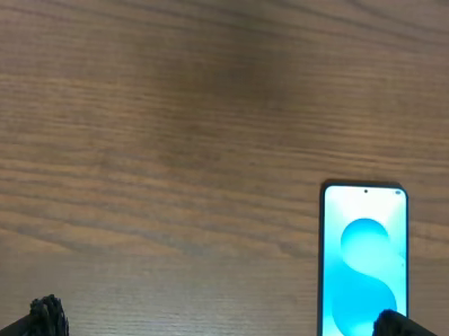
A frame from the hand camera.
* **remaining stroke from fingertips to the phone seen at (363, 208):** 20.2 cm
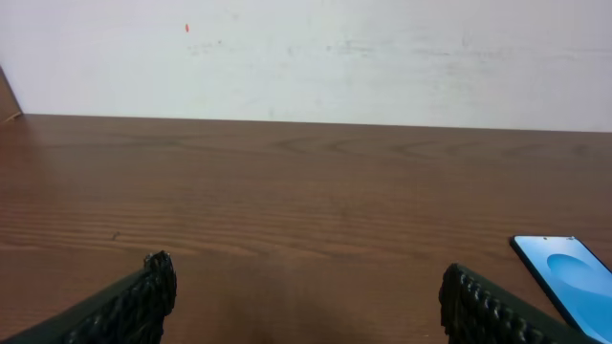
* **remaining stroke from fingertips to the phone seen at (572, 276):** 15.1 cm
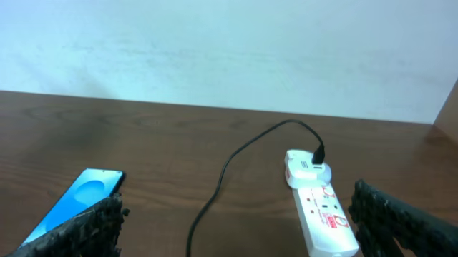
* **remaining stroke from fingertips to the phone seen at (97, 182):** 23.7 cm
